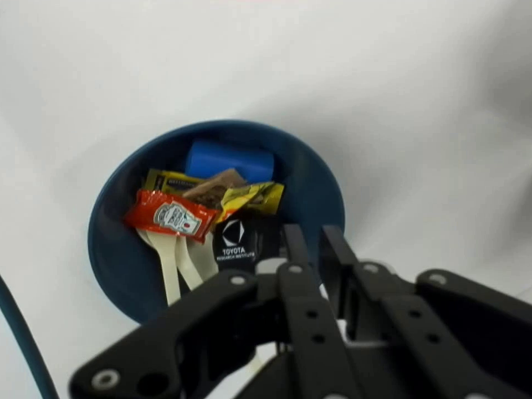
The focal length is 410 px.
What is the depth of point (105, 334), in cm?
38.3
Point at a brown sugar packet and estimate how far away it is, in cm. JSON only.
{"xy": [205, 194], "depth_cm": 29.3}
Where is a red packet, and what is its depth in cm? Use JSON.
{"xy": [163, 214], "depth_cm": 28.7}
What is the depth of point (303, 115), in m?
0.31
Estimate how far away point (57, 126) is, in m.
0.28
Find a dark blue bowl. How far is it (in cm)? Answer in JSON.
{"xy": [124, 259], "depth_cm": 29.4}
